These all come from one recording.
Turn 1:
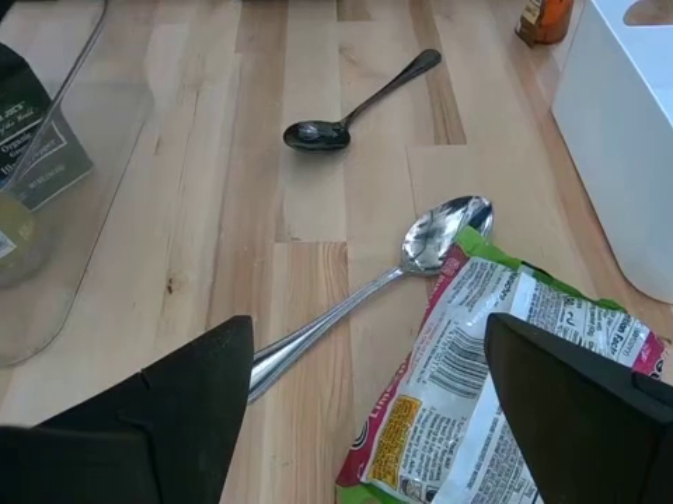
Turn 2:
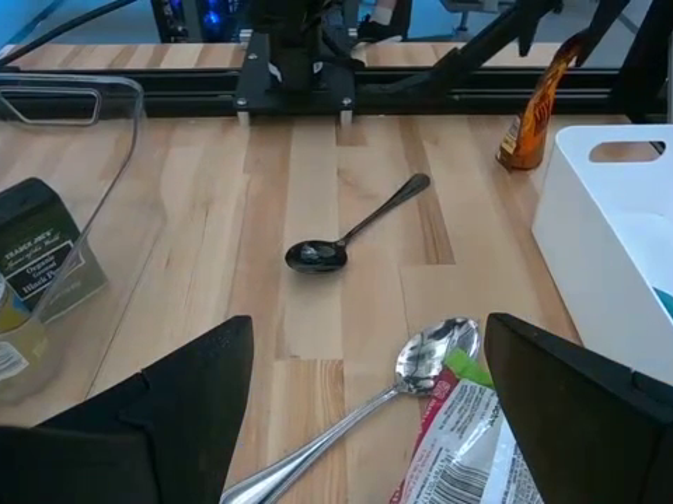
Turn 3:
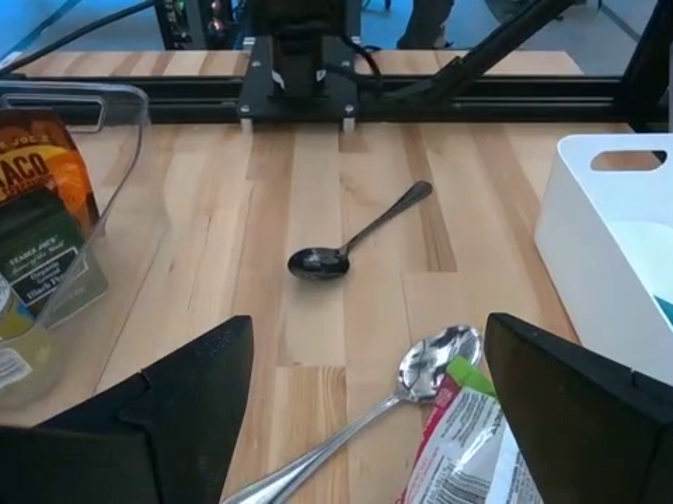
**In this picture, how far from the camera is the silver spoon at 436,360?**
26.9 cm

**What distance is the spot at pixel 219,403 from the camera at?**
8.1 cm

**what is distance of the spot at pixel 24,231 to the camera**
25.8 cm

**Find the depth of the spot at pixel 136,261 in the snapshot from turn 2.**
34.5 cm

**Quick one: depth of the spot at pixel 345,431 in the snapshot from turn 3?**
25.4 cm

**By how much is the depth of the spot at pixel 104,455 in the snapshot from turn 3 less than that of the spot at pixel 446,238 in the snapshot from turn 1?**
20.5 cm

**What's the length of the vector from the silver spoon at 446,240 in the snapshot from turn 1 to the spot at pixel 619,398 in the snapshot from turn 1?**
19.1 cm

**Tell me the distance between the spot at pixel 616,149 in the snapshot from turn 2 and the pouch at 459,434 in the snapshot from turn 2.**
27.9 cm

